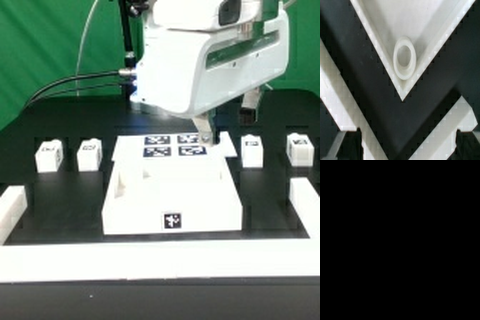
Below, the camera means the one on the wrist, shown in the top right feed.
Question: From this vantage point, how far off is pixel x=393, y=82?
Answer: That's 6.4 inches.

Question: From this vantage point, how far off is pixel x=401, y=120?
Answer: That's 8.2 inches.

Question: From this vantage point, how far off is pixel x=417, y=112?
Answer: That's 8.1 inches.

Question: From this vantage point, how far off is pixel x=423, y=89?
Answer: That's 7.8 inches.

